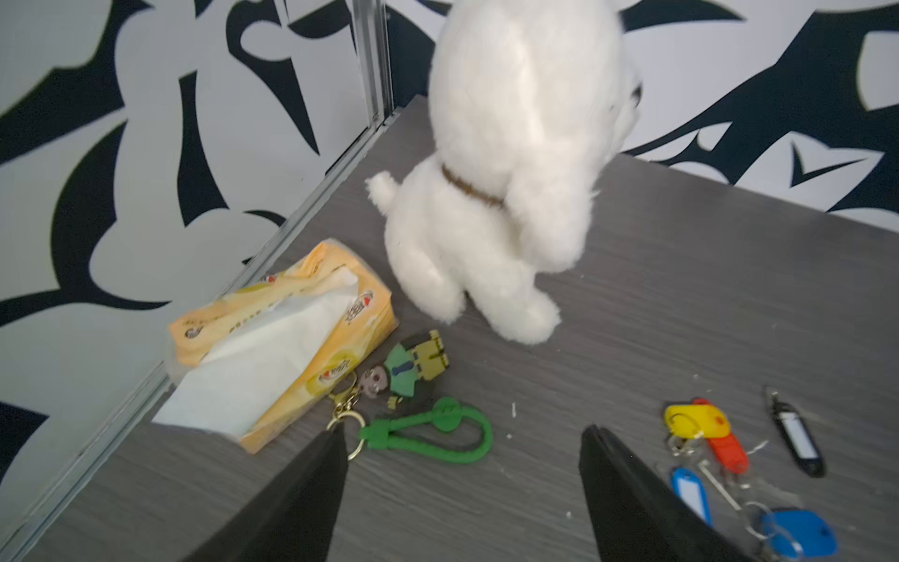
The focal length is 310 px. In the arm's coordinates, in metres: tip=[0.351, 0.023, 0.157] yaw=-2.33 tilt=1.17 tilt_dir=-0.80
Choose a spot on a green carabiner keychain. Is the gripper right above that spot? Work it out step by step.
Green carabiner keychain: at (427, 437)
Spot straight below the gripper: (435, 503)
Error right in the picture ≈ -0.006 m
Error up in the picture ≈ 0.037 m
Picture right, in the arm's axes = (cos(yaw), sin(yaw)) = (cos(-2.33), sin(-2.33)) = (-0.688, -0.725)
Picture up, in the arm's axes = (-sin(yaw), cos(yaw)) = (0.725, -0.688)
Move = error right × picture right + error up × picture up = -0.006 × (-0.688, -0.725) + 0.037 × (0.725, -0.688) = (0.031, -0.021) m
New position = tip + move = (0.351, 0.023) + (0.031, -0.021) = (0.382, 0.002) m
Length of the move = √(0.031² + (-0.021)²) = 0.037 m
Lined up (within 0.02 m)? 0.037 ≥ 0.02, so no
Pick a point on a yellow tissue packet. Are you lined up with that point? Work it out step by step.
Yellow tissue packet: at (277, 341)
Spot straight below the gripper: (435, 503)
Error right in the picture ≈ -0.110 m
Error up in the picture ≈ 0.078 m
Picture right, in the arm's axes = (cos(yaw), sin(yaw)) = (cos(-2.33), sin(-2.33)) = (-0.688, -0.725)
Picture up, in the arm's axes = (-sin(yaw), cos(yaw)) = (0.725, -0.688)
Move = error right × picture right + error up × picture up = -0.110 × (-0.688, -0.725) + 0.078 × (0.725, -0.688) = (0.132, 0.026) m
New position = tip + move = (0.351, 0.023) + (0.132, 0.026) = (0.483, 0.049) m
Length of the move = √(0.132² + 0.026²) = 0.135 m
Lined up (within 0.02 m)? 0.135 ≥ 0.02, so no
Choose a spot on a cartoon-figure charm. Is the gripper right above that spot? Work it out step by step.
Cartoon-figure charm: at (409, 371)
Spot straight below the gripper: (435, 503)
Error right in the picture ≈ -0.023 m
Error up in the picture ≈ 0.073 m
Picture right, in the arm's axes = (cos(yaw), sin(yaw)) = (cos(-2.33), sin(-2.33)) = (-0.688, -0.725)
Picture up, in the arm's axes = (-sin(yaw), cos(yaw)) = (0.725, -0.688)
Move = error right × picture right + error up × picture up = -0.023 × (-0.688, -0.725) + 0.073 × (0.725, -0.688) = (0.069, -0.034) m
New position = tip + move = (0.351, 0.023) + (0.069, -0.034) = (0.420, -0.011) m
Length of the move = √(0.069² + (-0.034)²) = 0.077 m
Lined up (within 0.02 m)? 0.077 ≥ 0.02, so no
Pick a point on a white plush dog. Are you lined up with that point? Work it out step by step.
White plush dog: at (505, 170)
Spot straight below the gripper: (435, 503)
Error right in the picture ≈ 0.025 m
Error up in the picture ≈ 0.117 m
Picture right, in the arm's axes = (cos(yaw), sin(yaw)) = (cos(-2.33), sin(-2.33)) = (-0.688, -0.725)
Picture up, in the arm's axes = (-sin(yaw), cos(yaw)) = (0.725, -0.688)
Move = error right × picture right + error up × picture up = 0.025 × (-0.688, -0.725) + 0.117 × (0.725, -0.688) = (0.068, -0.099) m
New position = tip + move = (0.351, 0.023) + (0.068, -0.099) = (0.419, -0.076) m
Length of the move = √(0.068² + (-0.099)²) = 0.120 m
Lined up (within 0.02 m)? 0.120 ≥ 0.02, so no
